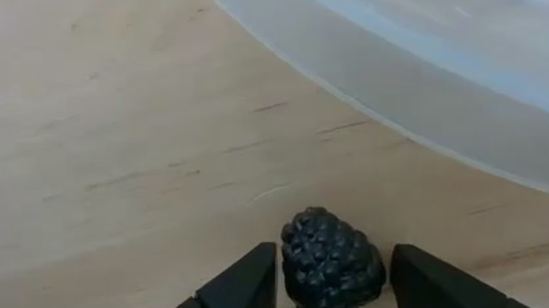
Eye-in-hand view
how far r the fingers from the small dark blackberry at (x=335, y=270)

The fingertips are 0.6 cm from the small dark blackberry at (x=335, y=270).

